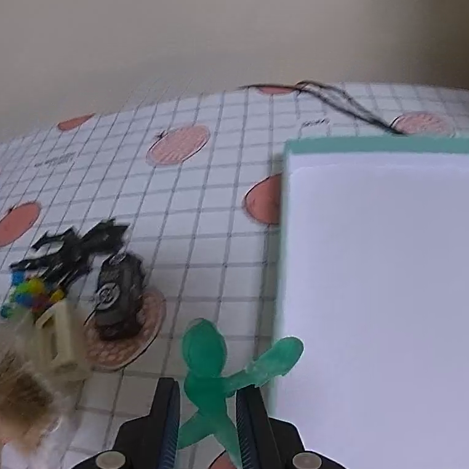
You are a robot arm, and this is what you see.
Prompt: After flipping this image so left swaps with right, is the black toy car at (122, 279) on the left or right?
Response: right

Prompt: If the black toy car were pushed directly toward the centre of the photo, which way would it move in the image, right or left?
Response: right

